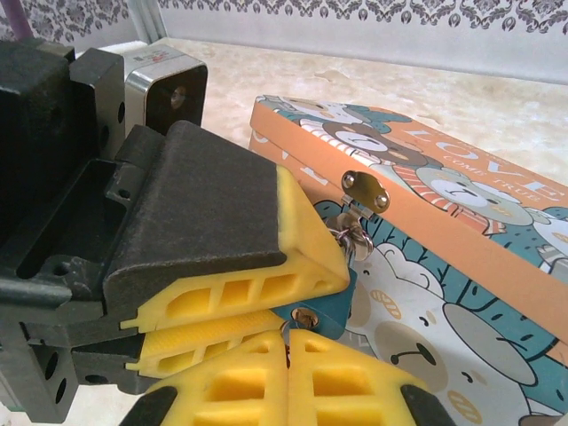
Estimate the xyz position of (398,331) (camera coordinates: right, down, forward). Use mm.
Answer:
(43, 43, 130)

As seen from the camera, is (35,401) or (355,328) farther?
(355,328)

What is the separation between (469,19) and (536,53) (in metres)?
0.09

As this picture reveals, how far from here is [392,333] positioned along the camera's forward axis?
13.2cm

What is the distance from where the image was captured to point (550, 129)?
1.065 feet

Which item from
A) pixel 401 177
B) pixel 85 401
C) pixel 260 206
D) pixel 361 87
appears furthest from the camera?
pixel 361 87

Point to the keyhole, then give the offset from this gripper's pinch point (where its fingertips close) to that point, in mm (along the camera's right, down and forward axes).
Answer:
[304, 315], offset (5, -6, 9)

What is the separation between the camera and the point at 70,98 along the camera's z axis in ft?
0.26

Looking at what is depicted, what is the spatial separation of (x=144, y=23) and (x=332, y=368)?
0.77 meters

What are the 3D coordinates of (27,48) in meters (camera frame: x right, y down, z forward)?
(-0.054, -0.035, 0.072)

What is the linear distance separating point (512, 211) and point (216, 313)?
10.6cm

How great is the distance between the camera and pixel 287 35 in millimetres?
556

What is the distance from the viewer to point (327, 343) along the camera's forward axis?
81 millimetres

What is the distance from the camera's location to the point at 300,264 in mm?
86

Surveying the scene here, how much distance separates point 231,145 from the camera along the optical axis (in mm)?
104

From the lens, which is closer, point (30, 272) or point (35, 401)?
point (30, 272)

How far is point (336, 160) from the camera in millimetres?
137
